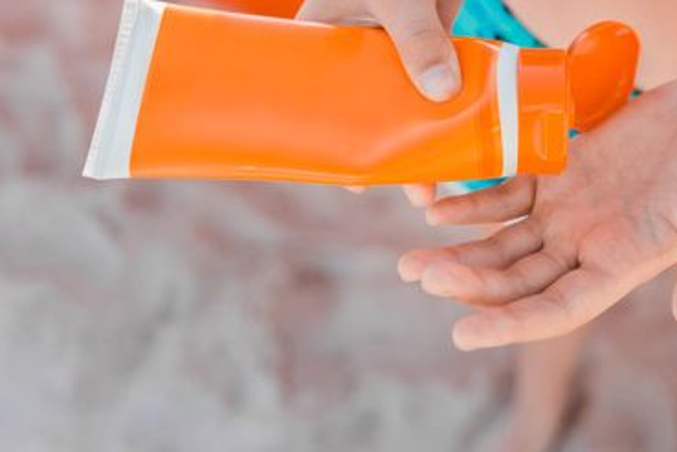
1. Longest visible extent of the orange sunscreen tube located at [338, 103]? Answer in a sentence.
Tip to tip, the orange sunscreen tube located at [338, 103] measures about 170 mm.
